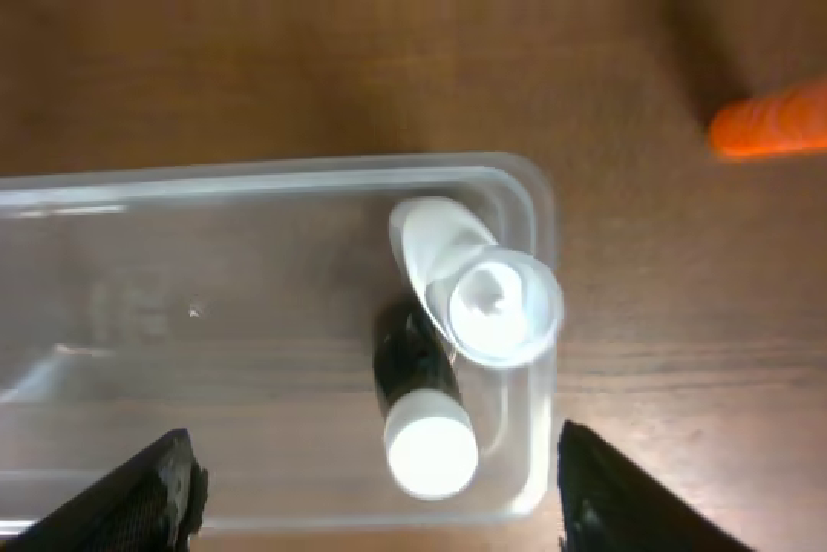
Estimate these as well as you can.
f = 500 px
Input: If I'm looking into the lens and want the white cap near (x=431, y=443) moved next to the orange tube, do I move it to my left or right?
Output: left
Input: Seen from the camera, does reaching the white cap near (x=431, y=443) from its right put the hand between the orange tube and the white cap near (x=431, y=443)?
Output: yes
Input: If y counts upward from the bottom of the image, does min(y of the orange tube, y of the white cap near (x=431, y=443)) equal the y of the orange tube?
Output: no
